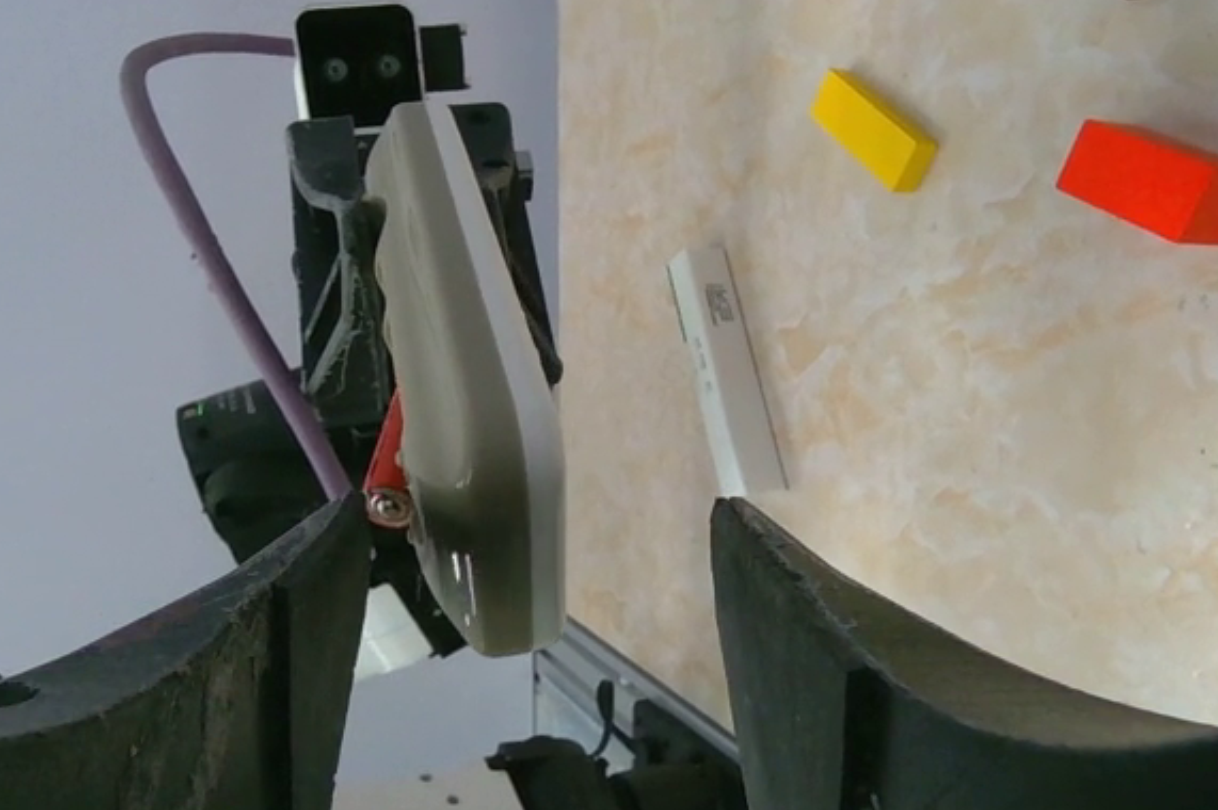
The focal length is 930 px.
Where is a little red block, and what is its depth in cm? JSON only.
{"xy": [1157, 182], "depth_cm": 29.0}
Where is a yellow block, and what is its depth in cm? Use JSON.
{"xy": [879, 135], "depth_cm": 41.8}
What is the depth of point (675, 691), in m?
0.633
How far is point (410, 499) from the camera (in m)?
0.147
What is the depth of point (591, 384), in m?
0.739
